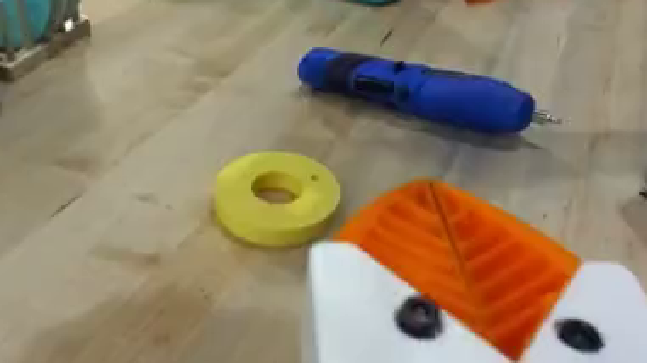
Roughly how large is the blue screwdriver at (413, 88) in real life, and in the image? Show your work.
True size: about 23.9 cm
Opposite edges: (300, 61), (560, 123)
Size in pixels = sqrt((560 - 300)^2 + (123 - 61)^2) = 267 px
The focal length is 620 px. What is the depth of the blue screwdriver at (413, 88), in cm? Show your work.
Distance from the camera = focal length * true size / size in pixels = 620 * 23.9 / 267 = 55.5 cm
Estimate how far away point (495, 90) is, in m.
0.506
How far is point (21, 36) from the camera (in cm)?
58.6
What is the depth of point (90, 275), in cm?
38.0
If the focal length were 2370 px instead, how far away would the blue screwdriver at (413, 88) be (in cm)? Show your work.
Distance from the camera = focal length * true size / size in pixels = 2370 * 23.9 / 267 = 212.1 cm
